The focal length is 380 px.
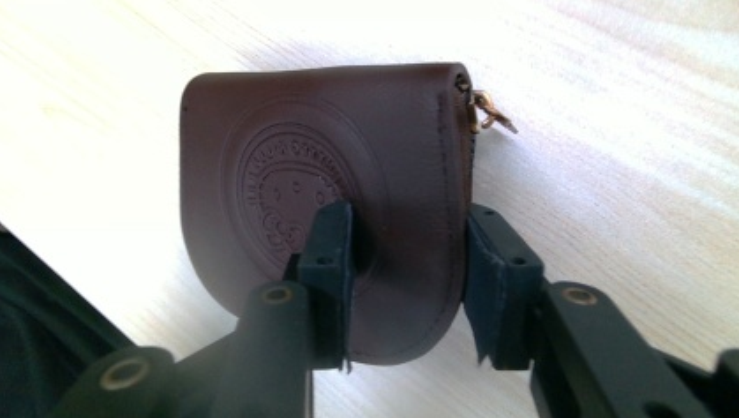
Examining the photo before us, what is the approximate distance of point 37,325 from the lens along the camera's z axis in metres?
0.242

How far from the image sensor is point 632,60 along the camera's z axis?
0.121m

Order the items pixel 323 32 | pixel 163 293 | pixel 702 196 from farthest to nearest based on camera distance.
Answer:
pixel 163 293 → pixel 323 32 → pixel 702 196

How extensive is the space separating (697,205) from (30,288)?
0.351 metres

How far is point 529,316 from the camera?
0.234ft

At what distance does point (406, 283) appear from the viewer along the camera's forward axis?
0.088m

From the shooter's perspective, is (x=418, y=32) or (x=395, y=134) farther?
(x=418, y=32)

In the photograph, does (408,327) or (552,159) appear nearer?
(408,327)

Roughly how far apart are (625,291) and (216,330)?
6.60 inches

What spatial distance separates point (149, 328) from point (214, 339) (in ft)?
0.122

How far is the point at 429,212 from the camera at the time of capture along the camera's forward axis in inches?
3.26

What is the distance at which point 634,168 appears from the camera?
0.409ft

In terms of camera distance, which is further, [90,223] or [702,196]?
[90,223]

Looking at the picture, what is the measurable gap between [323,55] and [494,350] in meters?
0.120

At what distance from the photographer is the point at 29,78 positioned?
18.8 centimetres

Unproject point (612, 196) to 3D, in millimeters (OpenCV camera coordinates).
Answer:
(81, -4, 127)

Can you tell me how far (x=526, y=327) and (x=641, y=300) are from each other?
3.37 inches

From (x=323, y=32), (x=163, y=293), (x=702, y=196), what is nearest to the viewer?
(x=702, y=196)

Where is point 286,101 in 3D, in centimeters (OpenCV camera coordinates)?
(-2.0, -2.6, 9.1)

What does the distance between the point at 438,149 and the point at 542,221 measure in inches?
2.90

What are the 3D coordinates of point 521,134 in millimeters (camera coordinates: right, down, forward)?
(52, -26, 132)

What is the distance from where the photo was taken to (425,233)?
84 millimetres

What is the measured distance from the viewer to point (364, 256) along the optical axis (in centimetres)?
9.1
